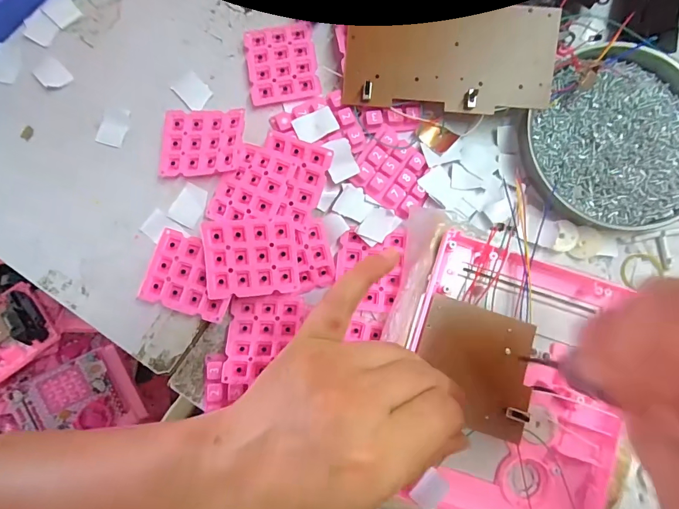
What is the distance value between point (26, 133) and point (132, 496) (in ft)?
0.878

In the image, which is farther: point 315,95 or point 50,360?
point 50,360

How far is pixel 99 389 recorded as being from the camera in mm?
605

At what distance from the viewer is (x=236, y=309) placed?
27.9cm

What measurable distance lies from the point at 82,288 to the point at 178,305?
0.074m

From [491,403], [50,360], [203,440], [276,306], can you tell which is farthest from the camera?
[50,360]

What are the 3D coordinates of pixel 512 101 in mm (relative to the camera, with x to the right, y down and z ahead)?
(122, -108, 282)

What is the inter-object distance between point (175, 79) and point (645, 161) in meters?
0.353

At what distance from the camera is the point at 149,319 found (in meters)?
0.275

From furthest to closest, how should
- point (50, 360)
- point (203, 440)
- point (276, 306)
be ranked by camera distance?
point (50, 360) > point (276, 306) > point (203, 440)

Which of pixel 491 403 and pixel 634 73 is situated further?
pixel 634 73

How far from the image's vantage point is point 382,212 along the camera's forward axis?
0.293 metres

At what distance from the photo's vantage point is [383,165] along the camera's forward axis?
291 mm

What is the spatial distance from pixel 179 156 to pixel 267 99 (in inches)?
2.97

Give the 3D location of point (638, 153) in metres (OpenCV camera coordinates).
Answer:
(0.222, -0.075, 0.297)

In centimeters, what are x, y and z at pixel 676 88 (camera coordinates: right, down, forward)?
(25.2, -12.4, 30.0)

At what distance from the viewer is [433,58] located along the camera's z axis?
0.921 ft

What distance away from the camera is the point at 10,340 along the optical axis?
1.920 feet

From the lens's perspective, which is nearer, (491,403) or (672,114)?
(491,403)

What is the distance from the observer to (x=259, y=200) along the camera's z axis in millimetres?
270

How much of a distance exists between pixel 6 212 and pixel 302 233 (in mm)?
211

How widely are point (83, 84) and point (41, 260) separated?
13.4 centimetres

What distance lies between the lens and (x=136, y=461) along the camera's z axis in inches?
7.54
